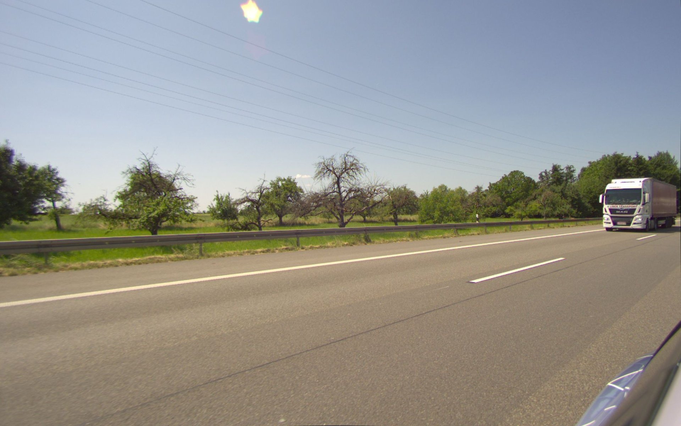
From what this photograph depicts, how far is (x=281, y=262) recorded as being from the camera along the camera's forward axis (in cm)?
1007

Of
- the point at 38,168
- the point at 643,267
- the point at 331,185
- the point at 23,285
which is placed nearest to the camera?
the point at 23,285

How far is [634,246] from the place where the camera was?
14.4m

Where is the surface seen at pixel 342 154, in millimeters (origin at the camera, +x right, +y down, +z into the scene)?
(640, -5590, 37775)

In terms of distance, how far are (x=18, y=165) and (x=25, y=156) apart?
77 cm

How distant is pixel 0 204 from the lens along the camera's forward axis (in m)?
19.9

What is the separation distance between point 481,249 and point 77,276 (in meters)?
12.4

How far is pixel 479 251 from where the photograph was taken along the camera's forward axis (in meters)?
12.7

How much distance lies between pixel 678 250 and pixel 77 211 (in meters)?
32.8

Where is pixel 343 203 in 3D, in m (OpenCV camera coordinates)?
(0.78, -0.63, 39.10)

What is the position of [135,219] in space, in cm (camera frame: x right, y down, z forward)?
(-1317, 68, 2315)

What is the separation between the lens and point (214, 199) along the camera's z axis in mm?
52651

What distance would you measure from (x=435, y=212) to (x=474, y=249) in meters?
36.5

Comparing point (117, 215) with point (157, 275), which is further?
point (117, 215)

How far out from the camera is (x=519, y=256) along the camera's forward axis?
37.2 ft

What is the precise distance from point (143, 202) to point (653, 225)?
38727 millimetres

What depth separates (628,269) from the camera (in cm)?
883

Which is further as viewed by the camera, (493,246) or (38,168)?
(38,168)

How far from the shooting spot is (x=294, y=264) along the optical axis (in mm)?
9710

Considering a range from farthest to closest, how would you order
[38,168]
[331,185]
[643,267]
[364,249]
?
[331,185]
[38,168]
[364,249]
[643,267]

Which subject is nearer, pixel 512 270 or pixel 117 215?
pixel 512 270

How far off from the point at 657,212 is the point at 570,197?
195 feet

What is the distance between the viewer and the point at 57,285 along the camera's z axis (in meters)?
7.10
